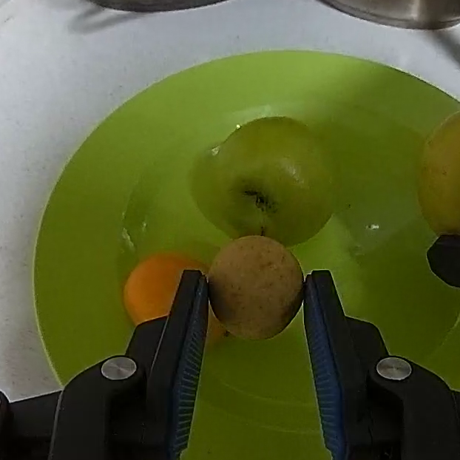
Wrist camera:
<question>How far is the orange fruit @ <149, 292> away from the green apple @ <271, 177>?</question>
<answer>I'd say 5.7 centimetres.</answer>
